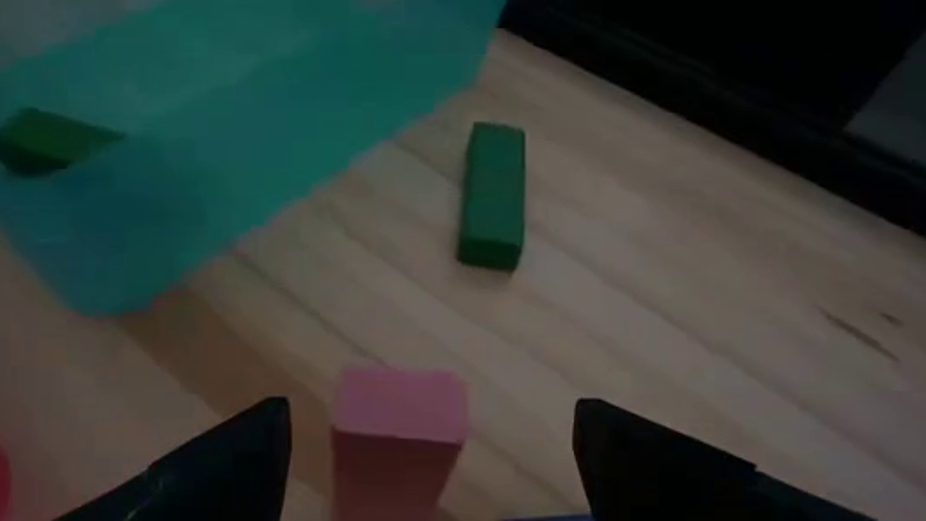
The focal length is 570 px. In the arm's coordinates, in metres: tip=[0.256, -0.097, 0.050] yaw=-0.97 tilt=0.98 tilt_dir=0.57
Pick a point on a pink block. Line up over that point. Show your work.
Pink block: at (398, 453)
Going straight down, the gripper lands at: (437, 416)
Gap right in the image ~ -0.007 m
Gap up in the image ~ -0.006 m
Image right, in the arm's axes = (cos(yaw), sin(yaw)) = (cos(-0.97), sin(-0.97)) = (0.565, -0.825)
Image up, in the arm's axes = (-sin(yaw), cos(yaw)) = (0.825, 0.565)
Move = gap right * image right + gap up * image up = -0.007 * (0.565, -0.825) + (-0.006) * (0.825, 0.565) = (-0.009, 0.002) m
Target = tip + move = (0.256, -0.097) + (-0.009, 0.002) = (0.247, -0.095) m
Length of the move = sqrt((-0.009)**2 + 0.002**2) = 0.009 m
Lined up before moving (within 0.02 m)? 0.009 < 0.02, so yes
